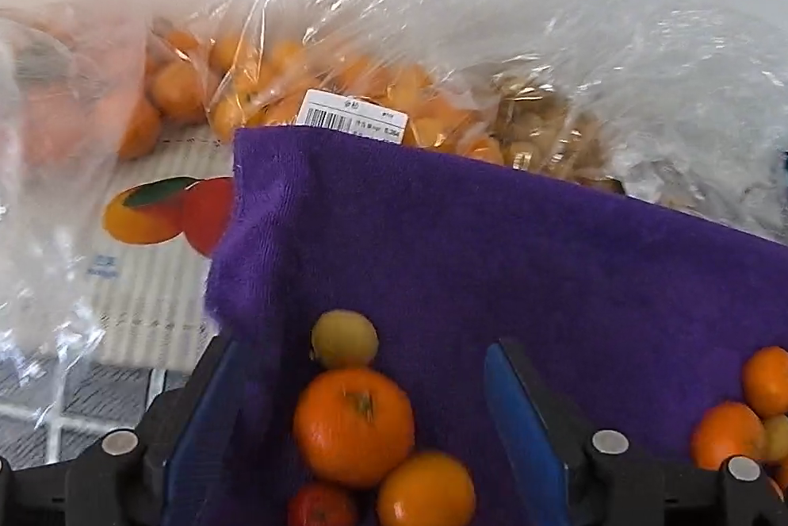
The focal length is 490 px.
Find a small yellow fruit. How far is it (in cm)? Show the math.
Position in the image: (346, 339)
Opposite edges: (310, 341), (377, 336)
Size in pixels = √((377 − 310)² + (341 − 336)²) = 67 px
True size ≈ 2.6 cm
Distance = focal length × true size ÷ size in pixels = 490 × 2.6 ÷ 67 = 19.0 cm
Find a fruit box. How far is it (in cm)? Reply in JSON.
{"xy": [151, 227], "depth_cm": 23.0}
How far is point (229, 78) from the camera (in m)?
0.255
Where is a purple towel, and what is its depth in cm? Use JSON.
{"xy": [532, 259], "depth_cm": 23.7}
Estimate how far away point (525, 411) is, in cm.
8.4
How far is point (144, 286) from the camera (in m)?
0.209
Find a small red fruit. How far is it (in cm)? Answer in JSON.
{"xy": [323, 512], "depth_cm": 14.2}
